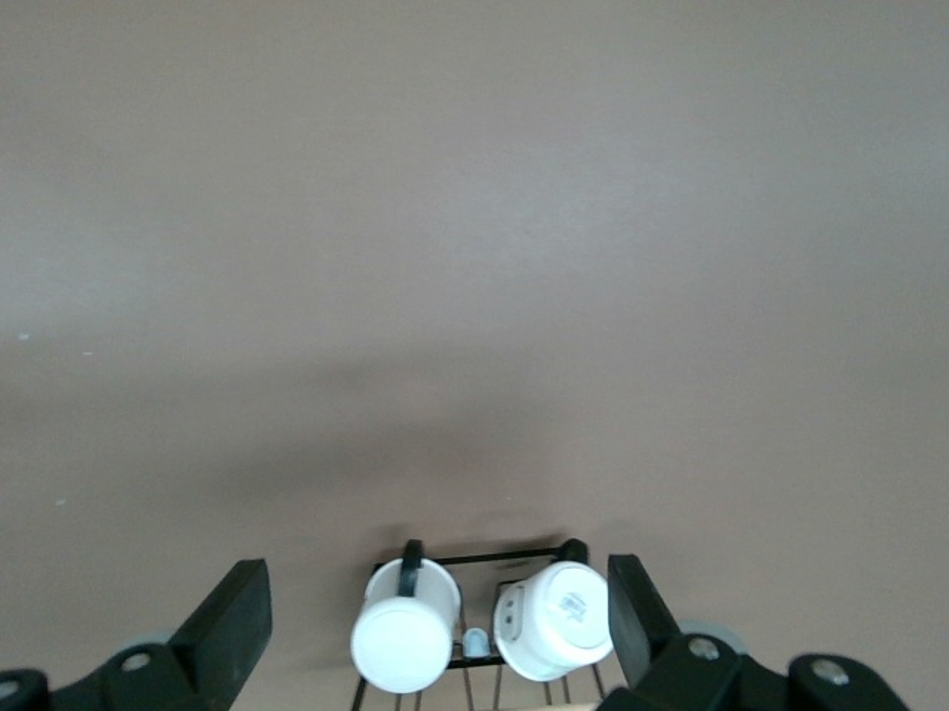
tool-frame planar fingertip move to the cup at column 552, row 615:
2.9in right, 7.3in down
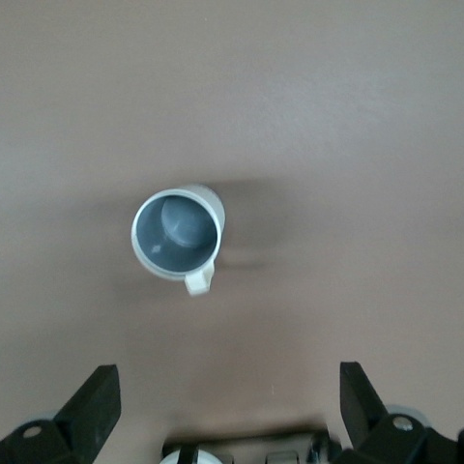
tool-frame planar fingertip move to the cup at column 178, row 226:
3.0in left, 1.4in up
